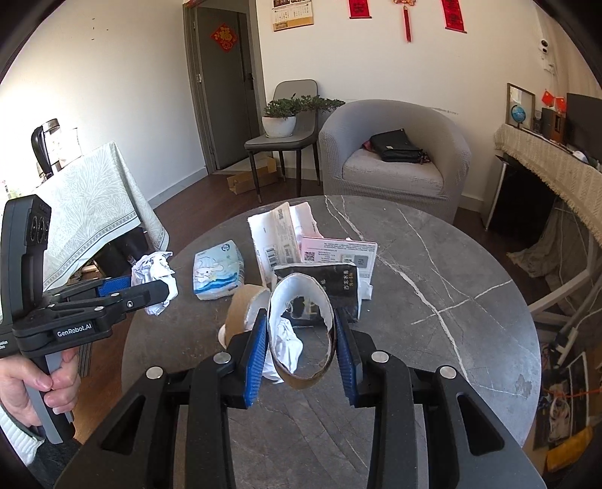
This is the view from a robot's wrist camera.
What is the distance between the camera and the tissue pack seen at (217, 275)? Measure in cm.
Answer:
24.8 centimeters.
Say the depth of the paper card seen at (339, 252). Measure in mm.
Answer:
228 millimeters.
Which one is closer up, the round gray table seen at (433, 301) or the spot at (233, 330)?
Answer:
The spot at (233, 330).
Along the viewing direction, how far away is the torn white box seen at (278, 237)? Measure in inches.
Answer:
9.4 inches.
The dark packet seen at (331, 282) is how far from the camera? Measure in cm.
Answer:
19.3 centimeters.
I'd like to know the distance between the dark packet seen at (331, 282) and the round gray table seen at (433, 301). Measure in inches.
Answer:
4.6 inches.
